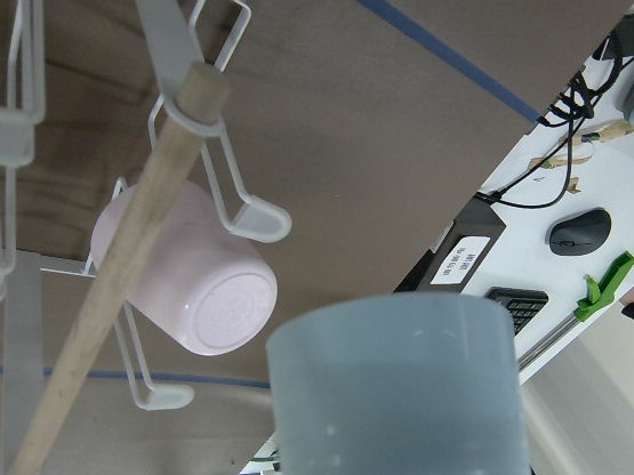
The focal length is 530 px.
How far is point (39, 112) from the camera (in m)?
0.169
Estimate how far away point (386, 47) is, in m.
0.368
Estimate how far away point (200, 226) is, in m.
0.255
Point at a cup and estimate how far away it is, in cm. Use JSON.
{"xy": [400, 413], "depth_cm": 11.9}
